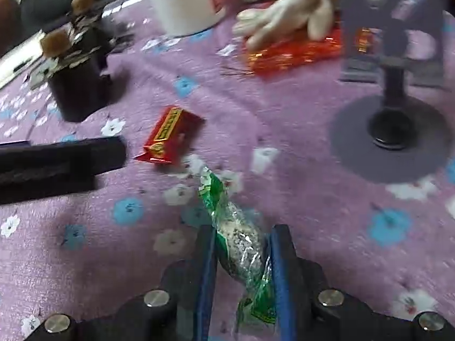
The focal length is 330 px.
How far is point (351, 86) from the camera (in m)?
0.239
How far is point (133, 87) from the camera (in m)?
0.320
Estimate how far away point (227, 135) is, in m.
0.232
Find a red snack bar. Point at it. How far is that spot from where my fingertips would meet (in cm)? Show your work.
Where the fingertips would meet: pixel (246, 238), depth: about 12.9 cm
Red snack bar: pixel (175, 127), depth: about 23.5 cm
Ahead = object depth - fingertip depth = 23.5 - 12.9 = 10.6 cm
Right of the fingertips: about -5.0 cm
Down from the fingertips: about -5.1 cm
Distance = sqrt(ahead^2 + right^2 + down^2) = sqrt(10.6^2 + (-5.0)^2 + (-5.1)^2) = 12.8 cm
